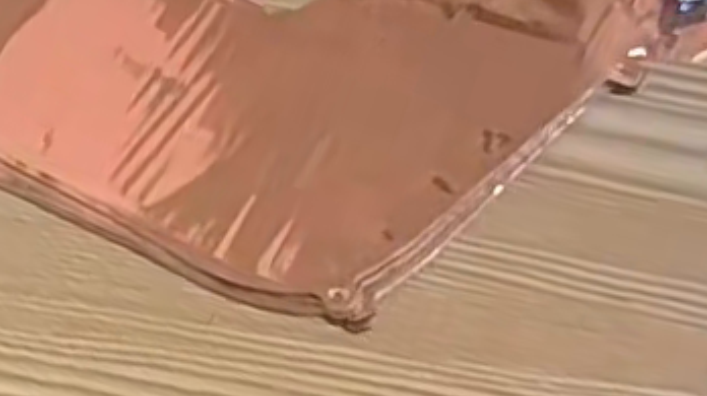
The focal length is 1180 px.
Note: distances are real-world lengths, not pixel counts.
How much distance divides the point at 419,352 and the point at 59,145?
0.566 feet

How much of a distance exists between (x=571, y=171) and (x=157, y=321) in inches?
6.69

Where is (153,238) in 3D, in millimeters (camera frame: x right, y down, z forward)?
(-78, 16, 453)

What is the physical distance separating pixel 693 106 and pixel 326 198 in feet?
0.51

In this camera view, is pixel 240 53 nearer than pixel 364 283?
No

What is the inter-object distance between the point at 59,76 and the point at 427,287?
0.18 metres

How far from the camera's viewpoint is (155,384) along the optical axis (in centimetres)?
41.8

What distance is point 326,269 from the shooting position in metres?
0.44

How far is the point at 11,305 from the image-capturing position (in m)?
0.44

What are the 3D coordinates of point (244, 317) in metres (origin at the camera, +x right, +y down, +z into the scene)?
(-0.040, 0.044, 0.430)

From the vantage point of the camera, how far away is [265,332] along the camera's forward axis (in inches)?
16.80

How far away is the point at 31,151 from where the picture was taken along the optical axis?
1.565 ft

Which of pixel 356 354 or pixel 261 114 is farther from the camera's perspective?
pixel 261 114

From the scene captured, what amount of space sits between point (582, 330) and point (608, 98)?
0.11 m

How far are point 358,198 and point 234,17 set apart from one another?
0.12 metres

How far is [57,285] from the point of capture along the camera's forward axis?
17.51 inches

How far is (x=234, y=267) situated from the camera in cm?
44.0

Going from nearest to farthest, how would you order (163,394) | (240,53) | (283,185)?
1. (163,394)
2. (283,185)
3. (240,53)

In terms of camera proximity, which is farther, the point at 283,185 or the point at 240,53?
the point at 240,53

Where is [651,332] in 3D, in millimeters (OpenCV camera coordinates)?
(104, 47, 417)

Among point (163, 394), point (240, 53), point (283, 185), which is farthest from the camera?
point (240, 53)

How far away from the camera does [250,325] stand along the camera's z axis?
16.87 inches

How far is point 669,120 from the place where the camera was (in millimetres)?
477
